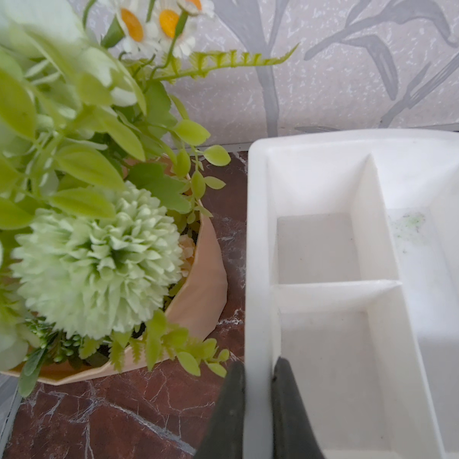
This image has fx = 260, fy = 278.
Q1. How much up or down, in tool terms, separates the jaws' aim from the white organiser at (257,239) (inches)? Leave out the unit. Use signs: + is down.
A1. -1.4

Q2. How far must you still advance to be level with the white organiser at (257,239) (inches)? Leave out the unit.
A2. 1.2

